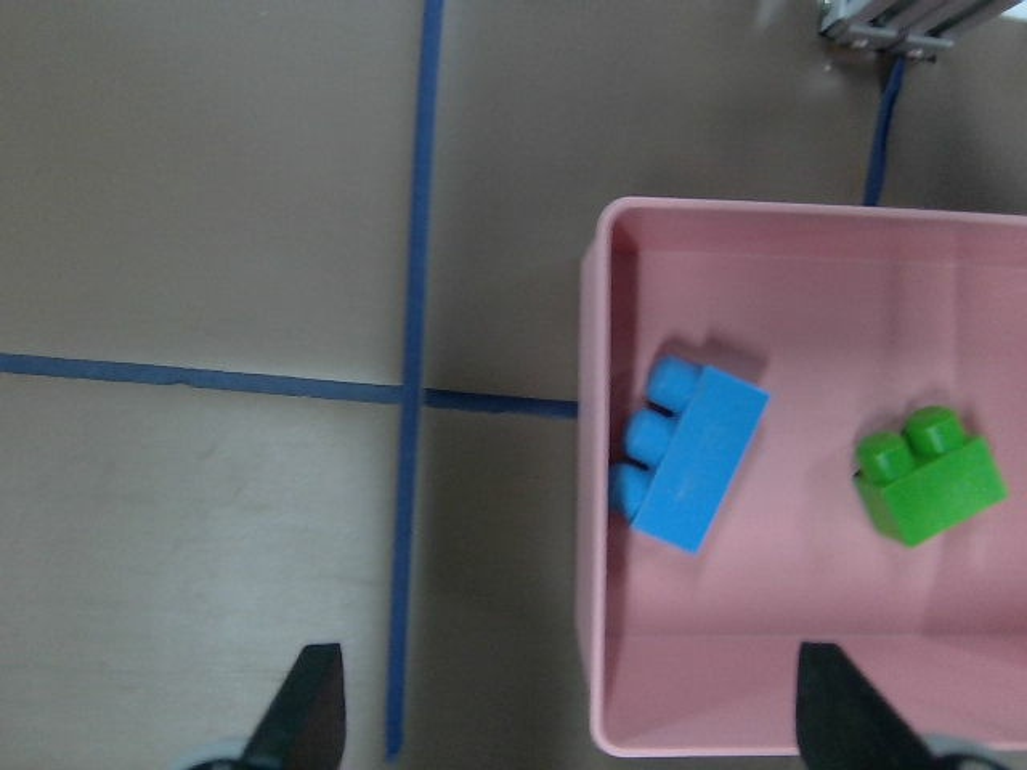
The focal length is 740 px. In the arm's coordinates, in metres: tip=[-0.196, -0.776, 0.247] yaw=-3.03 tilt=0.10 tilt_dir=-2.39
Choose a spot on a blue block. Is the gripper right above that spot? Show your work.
Blue block: at (686, 445)
Going straight down, the gripper lands at: (506, 468)
Error right in the picture ≈ 0.091 m
Error up in the picture ≈ 0.015 m
Picture right, in the arm's axes = (cos(yaw), sin(yaw)) = (cos(-3.03), sin(-3.03)) = (-0.994, -0.111)
Picture up, in the arm's axes = (-sin(yaw), cos(yaw)) = (0.111, -0.994)
Move = error right * picture right + error up * picture up = 0.091 * (-0.994, -0.111) + 0.015 * (0.111, -0.994) = (-0.089, -0.025) m
Target = tip + move = (-0.196, -0.776) + (-0.089, -0.025) = (-0.285, -0.801) m
Length of the move = sqrt((-0.089)^2 + (-0.025)^2) = 0.092 m
Lined up (within 0.02 m)? 0.092 >= 0.02, so no
